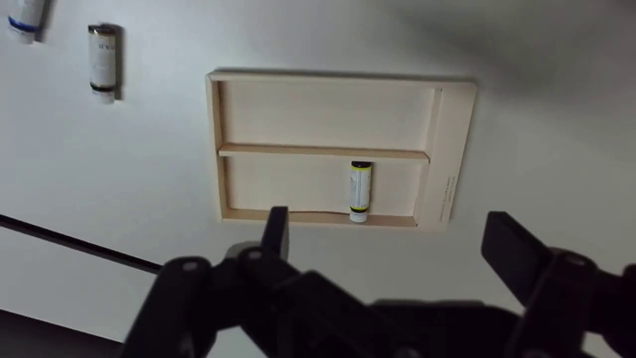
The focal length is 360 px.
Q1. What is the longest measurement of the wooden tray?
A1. 0.283 metres.

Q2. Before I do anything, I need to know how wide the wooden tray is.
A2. 0.179 metres.

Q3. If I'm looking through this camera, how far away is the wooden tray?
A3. 0.430 metres.

